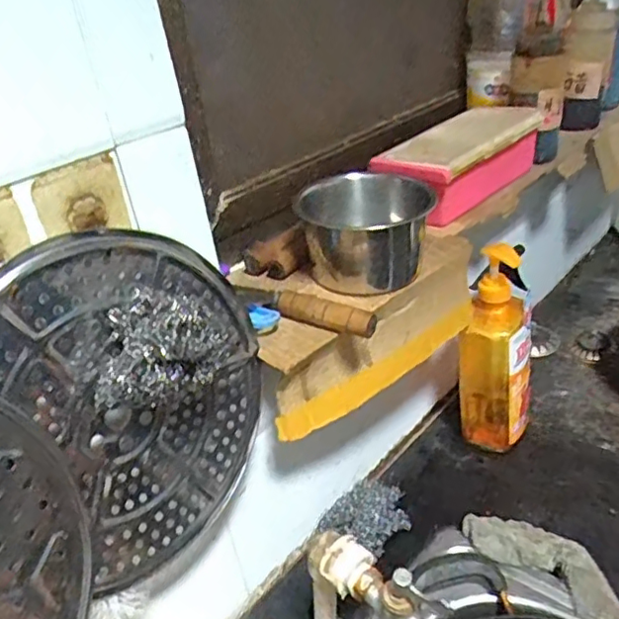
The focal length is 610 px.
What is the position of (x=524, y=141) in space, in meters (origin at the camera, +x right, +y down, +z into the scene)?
(0.269, -0.210, 0.768)

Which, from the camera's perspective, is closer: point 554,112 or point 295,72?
point 554,112

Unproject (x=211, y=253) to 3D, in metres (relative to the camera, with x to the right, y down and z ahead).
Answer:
(-0.080, -0.045, 0.496)

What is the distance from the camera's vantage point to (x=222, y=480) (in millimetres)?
517

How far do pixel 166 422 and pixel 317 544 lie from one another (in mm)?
159

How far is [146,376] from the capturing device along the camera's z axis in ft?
1.34

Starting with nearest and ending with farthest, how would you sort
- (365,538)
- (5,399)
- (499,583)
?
(5,399) → (499,583) → (365,538)

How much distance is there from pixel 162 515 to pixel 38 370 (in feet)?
0.51

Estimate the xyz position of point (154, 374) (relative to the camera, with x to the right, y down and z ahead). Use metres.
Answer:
(-0.103, 0.043, 0.409)

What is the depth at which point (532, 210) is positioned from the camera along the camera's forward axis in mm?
1027

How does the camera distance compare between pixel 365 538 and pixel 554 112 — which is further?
pixel 554 112

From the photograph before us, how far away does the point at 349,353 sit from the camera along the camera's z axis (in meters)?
0.58

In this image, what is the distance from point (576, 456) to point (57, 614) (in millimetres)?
614

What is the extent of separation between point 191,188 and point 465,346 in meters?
0.40

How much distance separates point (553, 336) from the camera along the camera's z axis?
98.9cm

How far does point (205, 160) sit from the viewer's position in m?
0.63

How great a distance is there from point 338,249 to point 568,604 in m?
0.41

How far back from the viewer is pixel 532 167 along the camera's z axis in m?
0.83

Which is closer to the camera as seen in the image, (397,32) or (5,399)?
(5,399)

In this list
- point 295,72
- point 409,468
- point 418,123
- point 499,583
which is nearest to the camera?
point 499,583

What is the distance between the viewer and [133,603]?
0.47 meters

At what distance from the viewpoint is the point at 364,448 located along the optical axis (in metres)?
0.80

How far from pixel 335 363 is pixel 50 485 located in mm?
264
